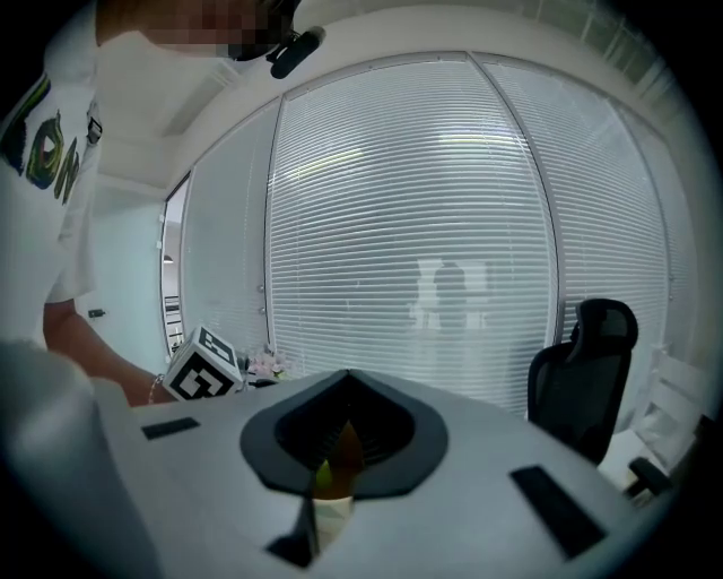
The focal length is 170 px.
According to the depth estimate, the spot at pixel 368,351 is 568 mm from the camera.
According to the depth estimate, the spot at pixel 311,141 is 620 mm from the camera.
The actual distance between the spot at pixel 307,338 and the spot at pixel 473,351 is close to 595 mm.
